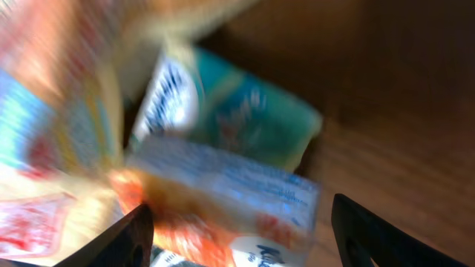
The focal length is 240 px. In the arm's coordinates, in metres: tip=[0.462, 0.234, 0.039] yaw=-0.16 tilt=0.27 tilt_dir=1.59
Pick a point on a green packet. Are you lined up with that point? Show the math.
Green packet: at (210, 104)
Spot straight below the gripper: (234, 220)
Offset right in the picture ≈ -0.011 m
Offset up in the picture ≈ 0.045 m
Picture right, in the arm's axes = (cos(yaw), sin(yaw)) = (cos(-0.16), sin(-0.16)) = (0.987, -0.159)
Picture up, in the arm's axes = (-sin(yaw), cos(yaw)) = (0.159, 0.987)
Move = offset right · picture right + offset up · picture up = -0.011 · (0.987, -0.159) + 0.045 · (0.159, 0.987) = (-0.004, 0.046) m
Target = tip + move = (0.462, 0.234) + (-0.004, 0.046) = (0.458, 0.280) m
Length of the move = √((-0.004)² + 0.046²) = 0.046 m
Lined up (within 0.02 m)? 0.046 ≥ 0.02, so no
